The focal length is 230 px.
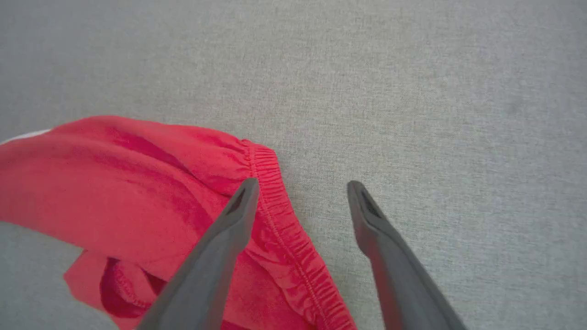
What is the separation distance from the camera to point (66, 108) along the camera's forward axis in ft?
0.687

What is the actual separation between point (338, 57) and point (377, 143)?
0.084 metres

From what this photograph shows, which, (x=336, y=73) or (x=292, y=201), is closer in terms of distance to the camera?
(x=292, y=201)

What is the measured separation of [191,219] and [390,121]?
6.33 inches

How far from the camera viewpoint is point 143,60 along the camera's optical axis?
0.215 meters

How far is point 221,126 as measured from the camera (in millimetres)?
186

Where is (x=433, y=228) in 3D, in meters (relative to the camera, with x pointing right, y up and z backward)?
(0.094, -0.044, -0.150)

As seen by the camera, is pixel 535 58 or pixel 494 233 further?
pixel 535 58

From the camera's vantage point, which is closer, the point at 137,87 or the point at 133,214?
the point at 133,214

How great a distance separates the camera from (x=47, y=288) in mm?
176

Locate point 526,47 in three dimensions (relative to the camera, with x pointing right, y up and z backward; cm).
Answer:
(19.8, 9.8, -18.0)

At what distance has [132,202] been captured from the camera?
0.156 m

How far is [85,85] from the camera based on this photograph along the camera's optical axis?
21.5cm

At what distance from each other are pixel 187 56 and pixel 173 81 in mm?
29

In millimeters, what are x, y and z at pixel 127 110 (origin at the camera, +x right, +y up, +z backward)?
(-149, 48, -199)

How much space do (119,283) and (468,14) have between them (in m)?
0.354

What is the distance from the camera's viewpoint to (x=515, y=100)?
0.167m

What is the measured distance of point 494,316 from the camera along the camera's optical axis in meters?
0.135

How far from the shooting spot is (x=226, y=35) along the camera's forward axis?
213 mm

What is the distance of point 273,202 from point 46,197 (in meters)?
0.171

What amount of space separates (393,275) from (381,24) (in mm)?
212
